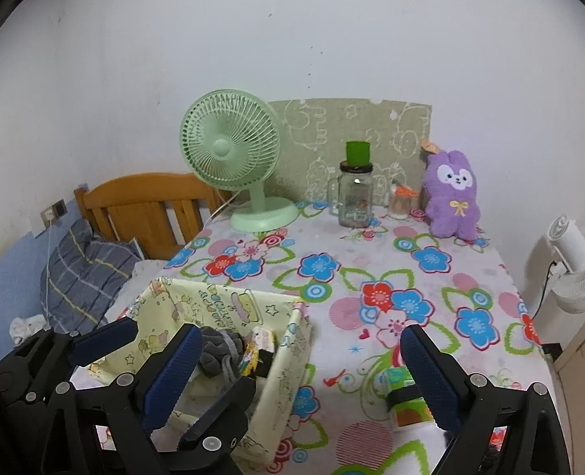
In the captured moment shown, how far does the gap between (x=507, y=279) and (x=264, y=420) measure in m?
0.482

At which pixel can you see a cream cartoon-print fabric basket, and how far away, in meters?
[286,365], 0.187 meters

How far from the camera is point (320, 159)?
64.2 centimetres

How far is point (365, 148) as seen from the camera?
47.8 centimetres

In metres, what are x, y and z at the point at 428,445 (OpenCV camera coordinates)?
(0.138, 0.209, 0.161)

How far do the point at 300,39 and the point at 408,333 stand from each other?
0.663 metres

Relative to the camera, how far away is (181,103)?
646 millimetres

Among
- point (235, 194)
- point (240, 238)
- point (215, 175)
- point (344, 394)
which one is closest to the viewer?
point (344, 394)

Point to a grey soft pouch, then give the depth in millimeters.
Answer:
(213, 344), 230 millimeters

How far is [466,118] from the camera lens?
0.465 meters

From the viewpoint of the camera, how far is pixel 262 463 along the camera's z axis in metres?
0.161

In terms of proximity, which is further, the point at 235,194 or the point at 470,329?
the point at 235,194

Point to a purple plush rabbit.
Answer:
(454, 197)

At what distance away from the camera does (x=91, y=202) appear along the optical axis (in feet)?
3.096

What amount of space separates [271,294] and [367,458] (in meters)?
0.200

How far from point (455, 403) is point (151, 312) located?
319 mm

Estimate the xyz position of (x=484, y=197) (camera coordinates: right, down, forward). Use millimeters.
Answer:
(530, -122, 543)

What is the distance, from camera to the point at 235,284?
42.2cm

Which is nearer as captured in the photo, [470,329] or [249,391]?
[249,391]

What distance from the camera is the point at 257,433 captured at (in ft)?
0.430
